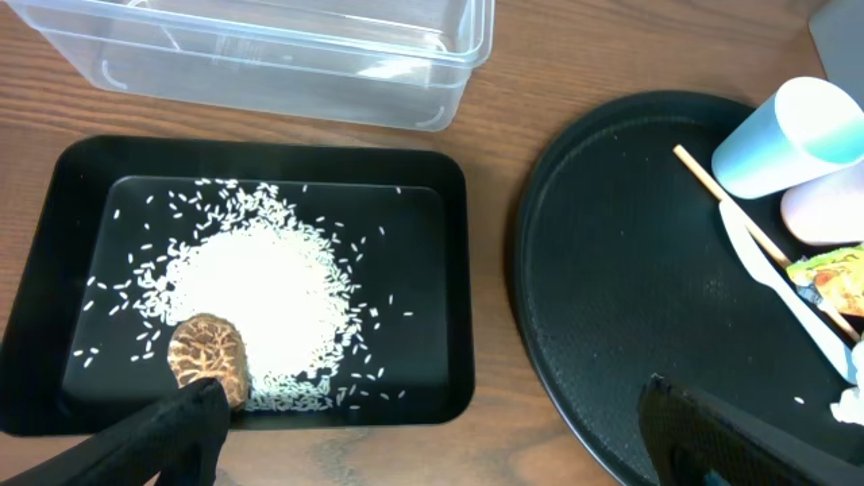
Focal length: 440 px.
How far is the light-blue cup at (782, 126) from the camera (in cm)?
33.4
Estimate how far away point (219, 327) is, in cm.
27.9
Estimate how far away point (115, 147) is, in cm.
29.9
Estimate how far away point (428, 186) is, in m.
0.348
